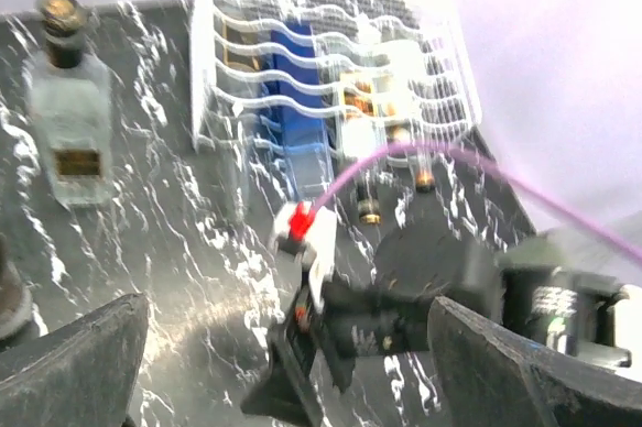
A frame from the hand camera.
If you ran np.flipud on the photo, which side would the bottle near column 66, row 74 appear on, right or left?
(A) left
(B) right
A
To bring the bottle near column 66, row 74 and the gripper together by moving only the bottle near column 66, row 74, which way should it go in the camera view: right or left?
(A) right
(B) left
A
